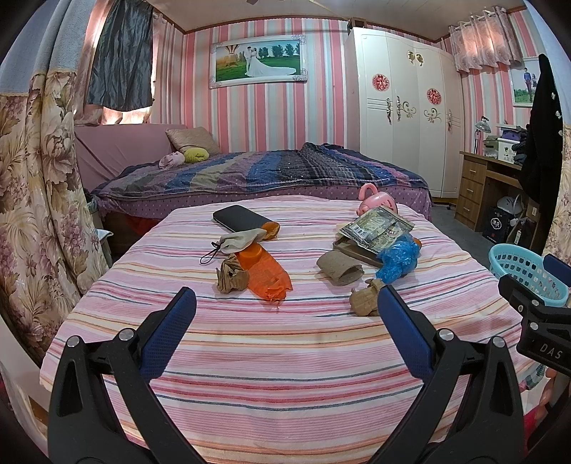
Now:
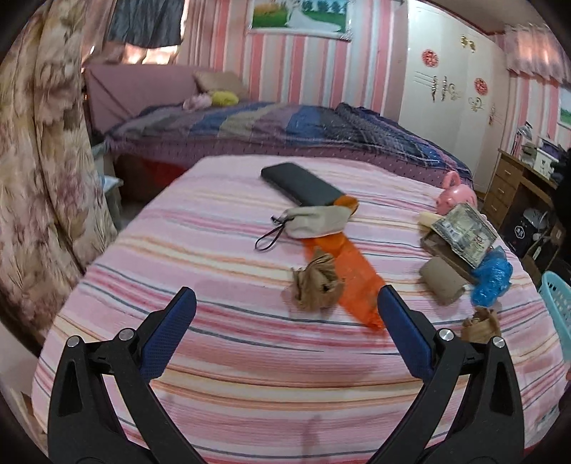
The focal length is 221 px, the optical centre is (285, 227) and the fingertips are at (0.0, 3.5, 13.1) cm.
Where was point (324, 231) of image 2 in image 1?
[244, 246]
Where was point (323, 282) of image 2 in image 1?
[229, 270]
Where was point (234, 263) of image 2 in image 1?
[186, 272]
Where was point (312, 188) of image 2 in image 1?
[246, 220]
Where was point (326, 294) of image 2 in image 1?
[232, 278]
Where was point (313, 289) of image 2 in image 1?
[224, 277]
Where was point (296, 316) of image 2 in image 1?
[218, 296]
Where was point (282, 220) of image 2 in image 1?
[218, 244]
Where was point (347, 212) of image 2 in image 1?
[263, 232]
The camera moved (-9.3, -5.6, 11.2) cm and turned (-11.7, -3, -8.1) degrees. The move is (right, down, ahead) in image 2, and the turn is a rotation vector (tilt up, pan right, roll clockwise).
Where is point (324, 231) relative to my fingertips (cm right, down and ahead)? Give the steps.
Match in image 1: (244, 246)
Lens distortion: small
With the camera's turn undone = (244, 246) rotated by (11.7, 3, 8.1) degrees = (257, 196)
Parallax in x = 257 - 324 = -67 px
Pixels from centre = 257 - 285 = -28 px
Depth = (focal length * move right - pixels from centre * move ahead) / parallax = (221 * (-9.3) - (-28) * 11.2) / (-67) = (-2055.3 - (-313.6)) / (-67) = -1741.7 / (-67) = 26.0 cm
Right of the camera = (x - centre x) * depth / focal length = (324 - 285) * 26.0 / 221 = 4.6 cm
Down from the camera = (y - centre y) * depth / focal length = (231 - 227) * 26.0 / 221 = 0.5 cm
Offset = (right, down, depth) - fingertips = (4.6, 0.5, 26.0) - (0.0, 3.5, 13.1) = (4.6, -3.0, 12.9) cm
Between the fingers? no
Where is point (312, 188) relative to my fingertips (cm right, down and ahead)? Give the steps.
Match in image 1: (246, 220)
Lens distortion: small
With the camera's turn undone = (246, 220) rotated by (11.7, 3, 8.1) degrees = (261, 169)
Parallax in x = 261 - 312 = -51 px
Pixels from centre = 261 - 285 = -24 px
Depth = (focal length * move right - pixels from centre * move ahead) / parallax = (221 * (-9.3) - (-24) * 11.2) / (-51) = (-2055.3 - (-268.8)) / (-51) = -1786.5 / (-51) = 35.0 cm
Right of the camera = (x - centre x) * depth / focal length = (312 - 285) * 35.0 / 221 = 4.3 cm
Down from the camera = (y - centre y) * depth / focal length = (188 - 227) * 35.0 / 221 = -6.2 cm
Offset = (right, down, depth) - fingertips = (4.3, -6.2, 35.0) - (0.0, 3.5, 13.1) = (4.3, -9.7, 21.9) cm
Between the fingers? no
